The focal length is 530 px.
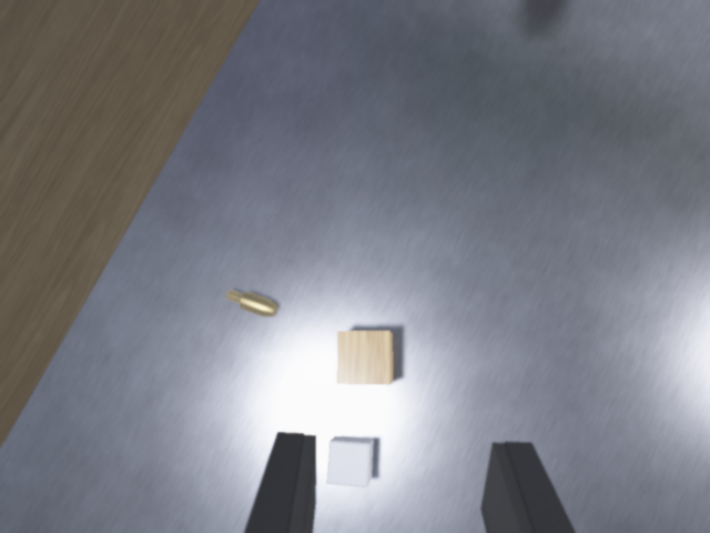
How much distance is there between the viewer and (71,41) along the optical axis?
152.7 centimetres

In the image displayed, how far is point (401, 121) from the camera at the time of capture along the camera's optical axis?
0.415 m

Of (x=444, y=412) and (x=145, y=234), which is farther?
(x=145, y=234)

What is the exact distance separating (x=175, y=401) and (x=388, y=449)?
0.163 meters

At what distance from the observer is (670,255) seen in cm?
37.3

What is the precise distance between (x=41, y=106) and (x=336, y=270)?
1.481 meters

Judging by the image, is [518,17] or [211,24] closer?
[518,17]

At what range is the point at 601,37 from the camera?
408 millimetres

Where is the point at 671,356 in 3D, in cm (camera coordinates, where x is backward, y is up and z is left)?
(-36.1, -6.2, -21.7)

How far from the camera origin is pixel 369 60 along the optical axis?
42.8 centimetres

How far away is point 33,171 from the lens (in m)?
1.465

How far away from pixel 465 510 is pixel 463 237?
0.626 feet

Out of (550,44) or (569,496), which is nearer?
(569,496)

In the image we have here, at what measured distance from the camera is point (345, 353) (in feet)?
1.156

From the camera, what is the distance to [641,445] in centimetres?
35.3

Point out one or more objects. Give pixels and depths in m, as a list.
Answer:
- block (364, 358): 0.350 m
- plug (253, 303): 0.388 m

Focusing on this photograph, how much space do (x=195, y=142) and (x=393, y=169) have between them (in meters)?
0.165

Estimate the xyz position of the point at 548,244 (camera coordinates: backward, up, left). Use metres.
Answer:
(-0.384, 0.016, -0.141)
